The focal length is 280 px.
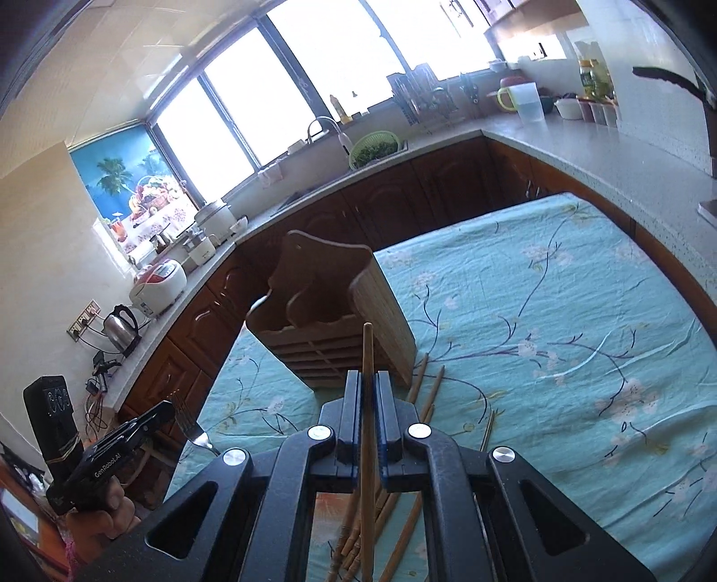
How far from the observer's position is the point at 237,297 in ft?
4.596

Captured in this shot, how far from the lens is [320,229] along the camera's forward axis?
136.8cm

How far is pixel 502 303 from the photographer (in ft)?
1.025

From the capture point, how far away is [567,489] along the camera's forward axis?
135mm

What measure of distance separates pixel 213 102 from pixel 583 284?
2255mm

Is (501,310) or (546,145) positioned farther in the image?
(546,145)

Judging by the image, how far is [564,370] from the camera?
211 mm

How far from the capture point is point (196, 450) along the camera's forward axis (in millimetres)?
361

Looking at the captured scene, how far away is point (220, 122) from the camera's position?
147.8cm

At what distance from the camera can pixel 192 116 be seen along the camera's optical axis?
4.662 feet

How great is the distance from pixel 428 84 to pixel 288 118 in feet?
3.078

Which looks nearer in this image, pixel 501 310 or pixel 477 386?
pixel 477 386

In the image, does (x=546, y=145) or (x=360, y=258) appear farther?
(x=546, y=145)

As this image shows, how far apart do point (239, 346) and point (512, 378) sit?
1.727 feet

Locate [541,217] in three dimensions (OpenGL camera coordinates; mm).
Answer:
(306, 153, -387)

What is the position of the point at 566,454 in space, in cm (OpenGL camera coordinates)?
(16.6, -12.2, -15.7)

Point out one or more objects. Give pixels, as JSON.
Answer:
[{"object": "kettle", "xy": [120, 327]}, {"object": "wooden chopstick", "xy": [368, 353]}]

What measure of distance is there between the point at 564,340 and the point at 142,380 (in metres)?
1.248
